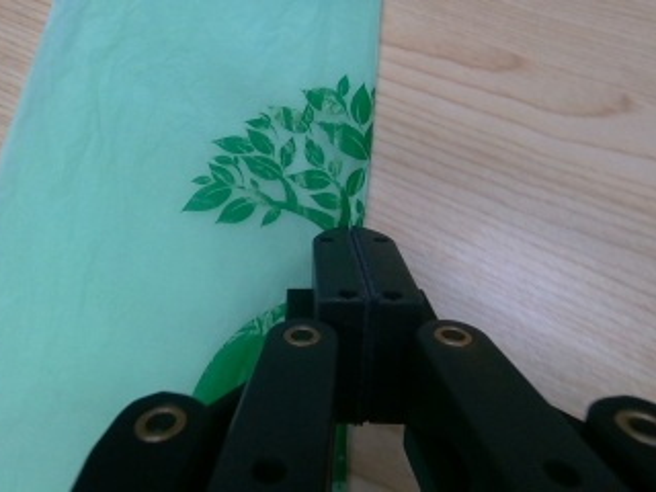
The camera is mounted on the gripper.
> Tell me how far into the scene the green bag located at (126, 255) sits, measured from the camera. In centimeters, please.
11.3
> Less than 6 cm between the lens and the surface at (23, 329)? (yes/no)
No.
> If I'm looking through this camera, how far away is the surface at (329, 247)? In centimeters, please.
9.2
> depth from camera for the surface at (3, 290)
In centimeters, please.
10.9
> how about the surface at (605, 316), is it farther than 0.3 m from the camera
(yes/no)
No.
